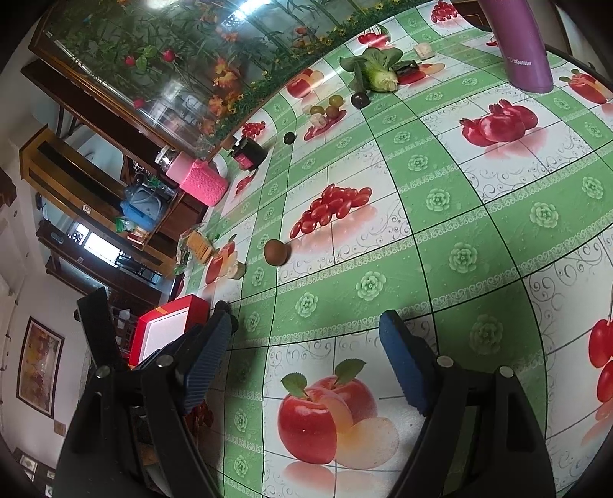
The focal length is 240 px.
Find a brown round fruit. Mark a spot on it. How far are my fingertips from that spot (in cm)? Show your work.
Where the fingertips would meet: pixel (305, 317), depth: about 12.9 cm
Brown round fruit: pixel (275, 251), depth: about 22.3 cm
Forward = object depth - fingertip depth = 22.3 - 12.9 = 9.4 cm
Right of the fingertips: about -2.8 cm
Down from the fingertips: about -3.8 cm
Distance = sqrt(forward^2 + right^2 + down^2) = sqrt(9.4^2 + (-2.8)^2 + (-3.8)^2) = 10.5 cm
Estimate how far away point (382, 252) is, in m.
0.165
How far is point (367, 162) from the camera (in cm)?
22.5
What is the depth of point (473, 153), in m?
0.143
